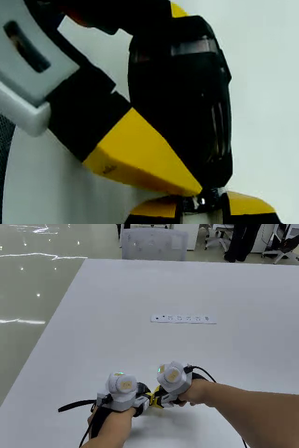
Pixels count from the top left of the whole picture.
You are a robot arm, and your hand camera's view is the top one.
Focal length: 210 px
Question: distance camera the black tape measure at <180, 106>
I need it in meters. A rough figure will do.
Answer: Approx. 0.08 m

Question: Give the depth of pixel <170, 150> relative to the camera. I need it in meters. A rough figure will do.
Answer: Approx. 0.08 m

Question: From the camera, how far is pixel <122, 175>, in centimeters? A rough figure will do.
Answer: Approx. 7 cm

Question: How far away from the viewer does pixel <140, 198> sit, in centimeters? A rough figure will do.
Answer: Approx. 14 cm

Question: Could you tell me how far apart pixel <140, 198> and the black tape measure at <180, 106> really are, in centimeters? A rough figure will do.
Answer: Approx. 8 cm

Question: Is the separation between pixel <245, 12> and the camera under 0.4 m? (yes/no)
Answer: Yes

